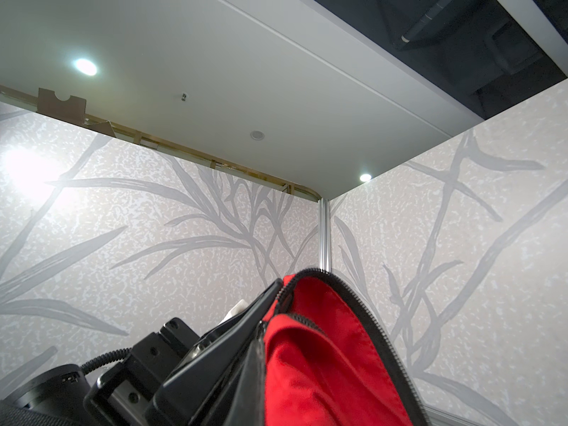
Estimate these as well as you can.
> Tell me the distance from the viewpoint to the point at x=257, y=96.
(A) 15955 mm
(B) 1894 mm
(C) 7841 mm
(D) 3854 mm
B
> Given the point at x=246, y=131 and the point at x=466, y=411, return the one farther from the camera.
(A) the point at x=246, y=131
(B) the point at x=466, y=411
A
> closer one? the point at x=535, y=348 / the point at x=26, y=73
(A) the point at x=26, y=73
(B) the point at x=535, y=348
B
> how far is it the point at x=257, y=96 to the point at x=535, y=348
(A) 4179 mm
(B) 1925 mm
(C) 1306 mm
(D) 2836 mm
B
